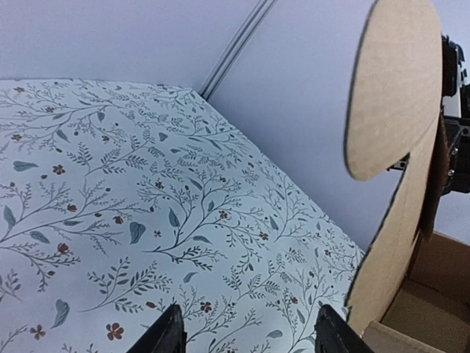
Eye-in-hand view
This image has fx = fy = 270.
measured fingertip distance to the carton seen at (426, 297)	19 cm
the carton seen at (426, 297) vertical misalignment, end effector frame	down 8 cm
